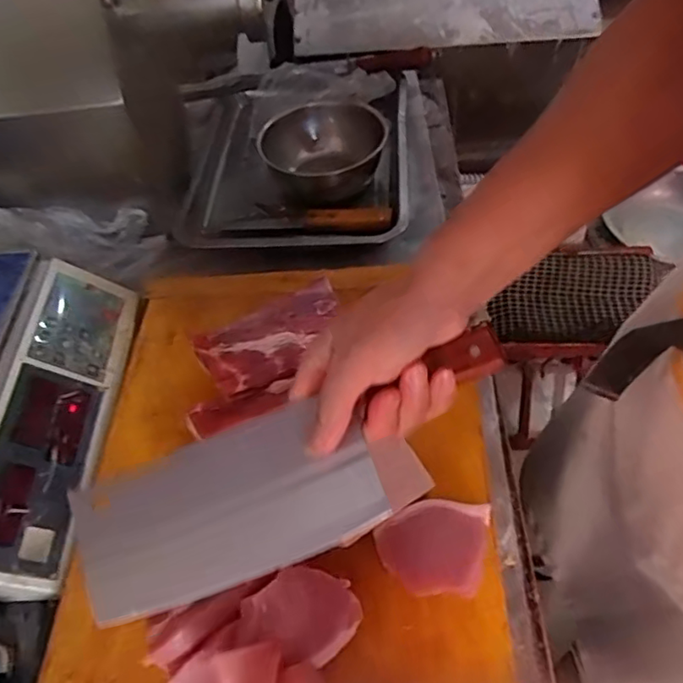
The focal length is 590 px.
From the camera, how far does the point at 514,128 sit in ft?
3.84

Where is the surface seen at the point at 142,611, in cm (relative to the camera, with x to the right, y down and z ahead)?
(-12.4, 16.8, 36.6)

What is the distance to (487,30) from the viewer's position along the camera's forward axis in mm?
1045

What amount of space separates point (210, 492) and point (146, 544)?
53mm

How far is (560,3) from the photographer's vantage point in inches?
41.40

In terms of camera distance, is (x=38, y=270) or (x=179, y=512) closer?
(x=179, y=512)

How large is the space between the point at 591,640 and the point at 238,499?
56.5 cm

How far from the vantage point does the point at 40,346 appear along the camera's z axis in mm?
577

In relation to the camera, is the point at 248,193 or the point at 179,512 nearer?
the point at 179,512

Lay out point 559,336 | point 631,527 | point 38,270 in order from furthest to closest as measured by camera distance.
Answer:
1. point 559,336
2. point 38,270
3. point 631,527

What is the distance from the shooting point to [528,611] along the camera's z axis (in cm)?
47.6

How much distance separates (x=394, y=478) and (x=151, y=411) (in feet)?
0.84

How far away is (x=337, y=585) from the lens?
0.43 metres

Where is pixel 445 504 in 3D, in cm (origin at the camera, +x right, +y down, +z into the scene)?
(8.4, 13.1, 47.1)

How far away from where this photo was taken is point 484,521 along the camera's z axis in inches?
18.21

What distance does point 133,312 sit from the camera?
0.67 m

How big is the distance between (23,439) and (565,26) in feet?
3.54

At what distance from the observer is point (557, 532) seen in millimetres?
770

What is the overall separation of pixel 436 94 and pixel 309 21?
0.31m

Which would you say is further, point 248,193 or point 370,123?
point 248,193

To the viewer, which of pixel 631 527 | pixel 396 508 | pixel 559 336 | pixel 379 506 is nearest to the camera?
pixel 379 506

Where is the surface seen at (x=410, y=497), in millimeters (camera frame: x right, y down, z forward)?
(56, 126, 474)

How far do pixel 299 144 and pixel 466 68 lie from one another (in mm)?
410
